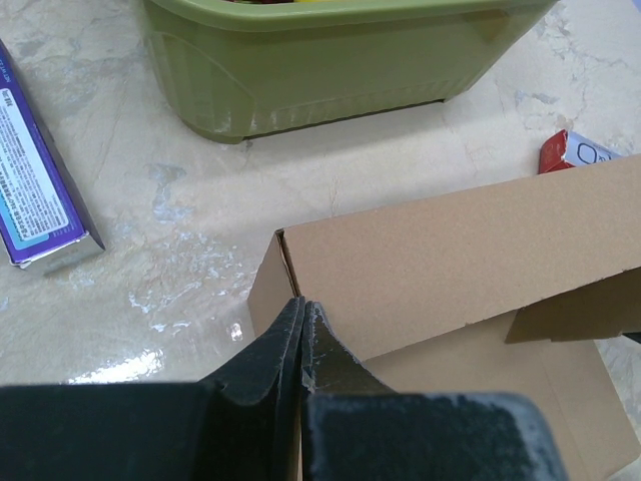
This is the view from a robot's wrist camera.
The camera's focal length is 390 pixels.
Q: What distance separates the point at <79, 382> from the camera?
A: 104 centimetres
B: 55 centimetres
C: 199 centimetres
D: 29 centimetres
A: D
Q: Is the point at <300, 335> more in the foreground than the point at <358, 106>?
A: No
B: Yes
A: B
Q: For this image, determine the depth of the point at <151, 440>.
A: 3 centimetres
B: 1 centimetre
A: A
